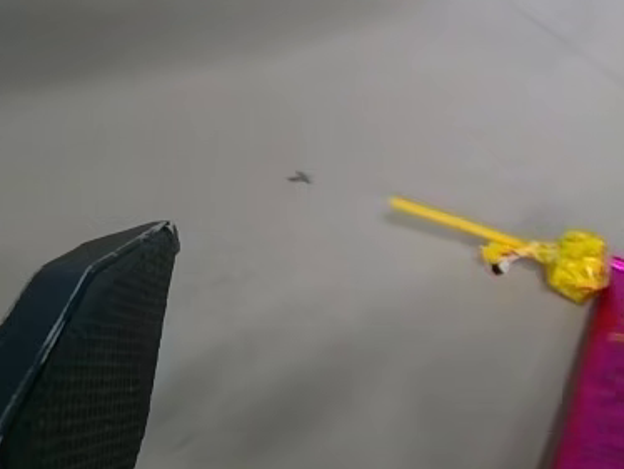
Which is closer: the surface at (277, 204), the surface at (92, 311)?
the surface at (92, 311)
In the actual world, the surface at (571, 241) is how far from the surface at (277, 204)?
10.2 cm
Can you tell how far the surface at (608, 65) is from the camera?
33.2 cm
